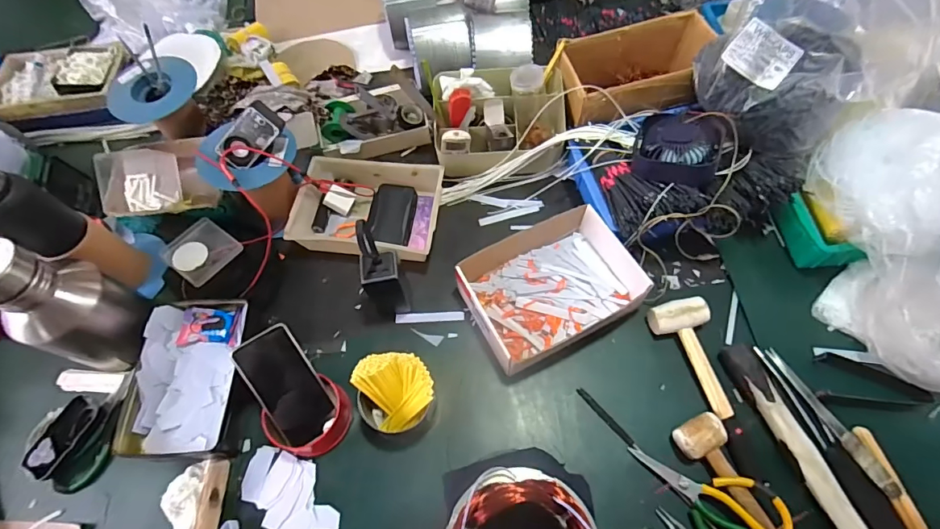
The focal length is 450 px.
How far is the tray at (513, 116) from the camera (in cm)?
79.7
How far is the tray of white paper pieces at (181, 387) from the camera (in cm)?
65.2
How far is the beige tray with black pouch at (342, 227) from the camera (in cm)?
77.8
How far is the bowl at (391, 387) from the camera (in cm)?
61.5
